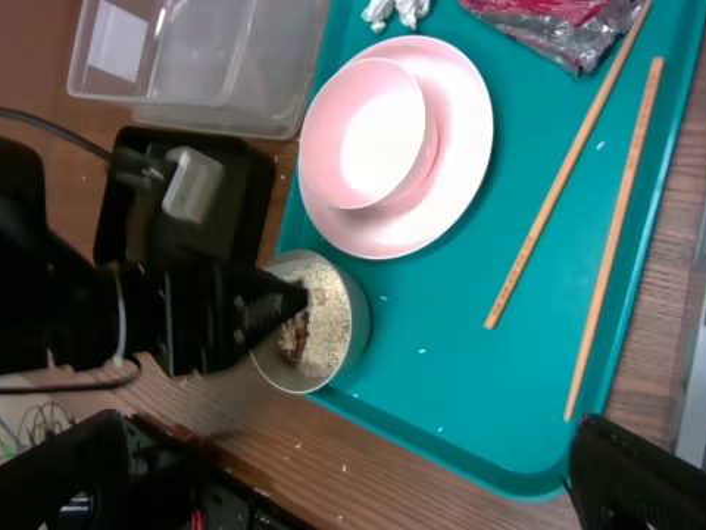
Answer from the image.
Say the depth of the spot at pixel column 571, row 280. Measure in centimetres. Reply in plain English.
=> 32.3 centimetres from the camera.
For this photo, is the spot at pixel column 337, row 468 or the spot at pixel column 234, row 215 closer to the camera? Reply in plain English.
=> The spot at pixel column 337, row 468 is closer to the camera.
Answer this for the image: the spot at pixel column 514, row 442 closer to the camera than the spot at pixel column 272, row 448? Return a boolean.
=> True
